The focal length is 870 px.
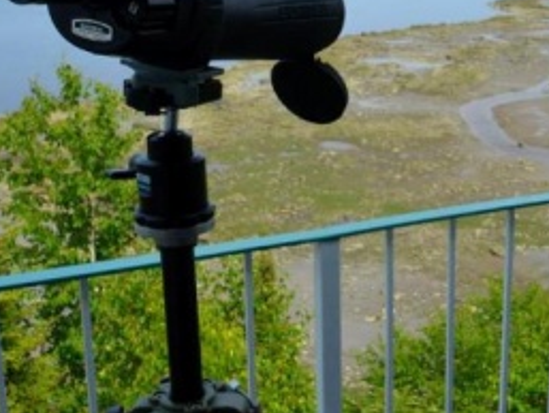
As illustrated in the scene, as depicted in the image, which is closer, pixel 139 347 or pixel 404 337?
pixel 139 347

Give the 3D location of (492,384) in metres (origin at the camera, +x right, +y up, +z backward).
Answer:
(2.53, -2.06, -9.98)

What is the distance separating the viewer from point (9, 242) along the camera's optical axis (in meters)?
12.3

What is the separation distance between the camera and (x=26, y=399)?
9.12 metres

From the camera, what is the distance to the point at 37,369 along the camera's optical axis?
380 inches

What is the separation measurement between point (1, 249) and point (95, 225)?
1.82m

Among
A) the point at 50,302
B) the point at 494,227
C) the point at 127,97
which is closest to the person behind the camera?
the point at 127,97

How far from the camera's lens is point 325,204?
63.9ft

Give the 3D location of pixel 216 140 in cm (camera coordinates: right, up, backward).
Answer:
(-150, 182, -2417)

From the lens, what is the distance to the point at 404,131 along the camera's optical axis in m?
25.1

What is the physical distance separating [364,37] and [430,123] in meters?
17.7

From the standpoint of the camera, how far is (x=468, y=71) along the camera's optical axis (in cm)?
3390

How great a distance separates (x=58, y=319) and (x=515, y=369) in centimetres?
606

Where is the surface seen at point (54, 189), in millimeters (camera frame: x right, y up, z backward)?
(-3103, 271, -13285)

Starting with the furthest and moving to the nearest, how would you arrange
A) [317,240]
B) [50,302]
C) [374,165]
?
[374,165], [50,302], [317,240]

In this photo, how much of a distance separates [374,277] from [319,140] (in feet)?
29.0

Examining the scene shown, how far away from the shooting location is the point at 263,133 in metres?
24.8

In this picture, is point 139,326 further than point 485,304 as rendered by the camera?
No

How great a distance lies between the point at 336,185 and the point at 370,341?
7.78 metres

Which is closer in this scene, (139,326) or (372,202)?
(139,326)

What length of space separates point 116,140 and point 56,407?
14.8 ft

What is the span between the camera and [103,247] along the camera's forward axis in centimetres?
1304

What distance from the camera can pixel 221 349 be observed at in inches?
329
